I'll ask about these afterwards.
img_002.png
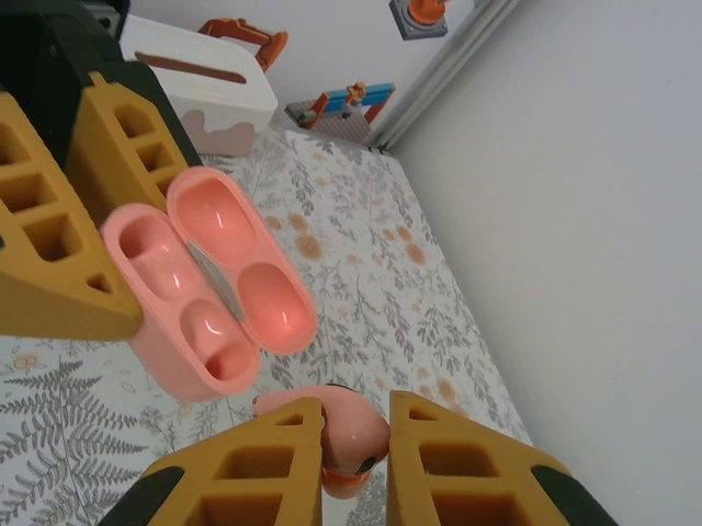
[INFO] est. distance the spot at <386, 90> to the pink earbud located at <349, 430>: 31.2 inches
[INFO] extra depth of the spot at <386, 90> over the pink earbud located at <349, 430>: 27.9 inches
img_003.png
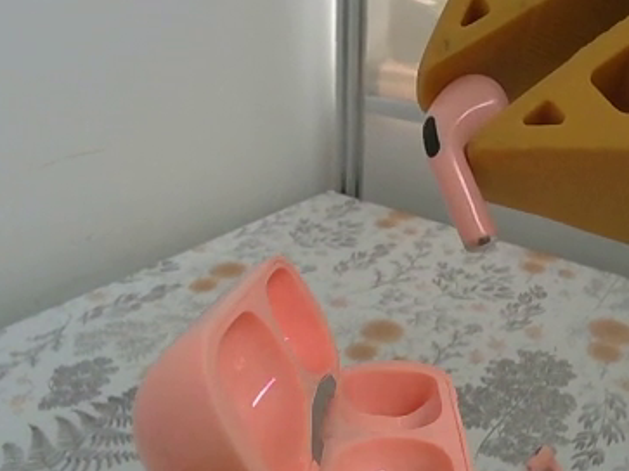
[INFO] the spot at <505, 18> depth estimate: 4.6 inches
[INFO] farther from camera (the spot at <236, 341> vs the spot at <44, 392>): the spot at <44, 392>
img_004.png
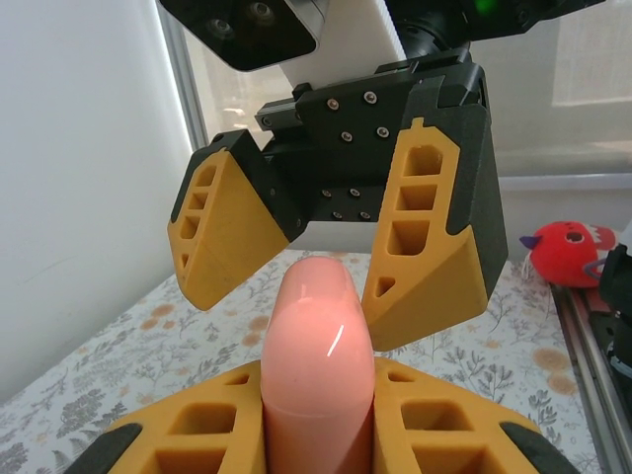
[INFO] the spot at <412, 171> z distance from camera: 4.6 inches
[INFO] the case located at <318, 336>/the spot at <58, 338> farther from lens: the spot at <58, 338>
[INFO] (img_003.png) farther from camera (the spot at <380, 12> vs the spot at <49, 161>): the spot at <380, 12>
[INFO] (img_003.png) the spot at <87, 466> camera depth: 18.9 inches
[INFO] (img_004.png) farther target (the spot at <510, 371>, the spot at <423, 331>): the spot at <510, 371>
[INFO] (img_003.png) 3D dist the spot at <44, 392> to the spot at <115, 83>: 12.7 inches
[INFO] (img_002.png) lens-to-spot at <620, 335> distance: 22.0 inches
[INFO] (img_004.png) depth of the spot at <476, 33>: 8.4 inches
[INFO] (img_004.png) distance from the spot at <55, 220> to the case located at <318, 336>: 27.6 inches
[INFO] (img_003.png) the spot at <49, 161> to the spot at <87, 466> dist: 12.9 inches
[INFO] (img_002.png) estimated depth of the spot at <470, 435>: 2.9 inches
